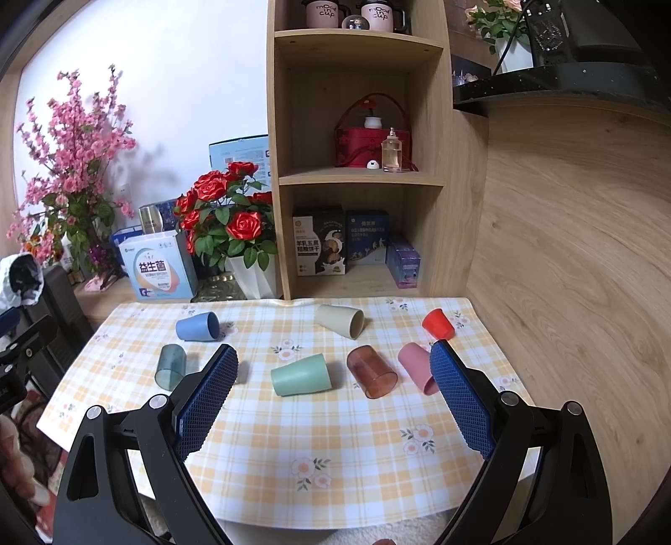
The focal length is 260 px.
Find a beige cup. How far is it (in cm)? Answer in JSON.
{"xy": [346, 320], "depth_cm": 57.7}
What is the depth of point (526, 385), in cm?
41.9
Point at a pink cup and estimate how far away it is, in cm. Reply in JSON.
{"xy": [413, 356], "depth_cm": 47.8}
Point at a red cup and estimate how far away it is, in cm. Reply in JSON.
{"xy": [436, 322], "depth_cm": 57.3}
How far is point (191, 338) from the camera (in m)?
0.570
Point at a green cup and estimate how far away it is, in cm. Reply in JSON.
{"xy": [306, 375], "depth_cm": 44.1}
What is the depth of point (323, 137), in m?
0.812
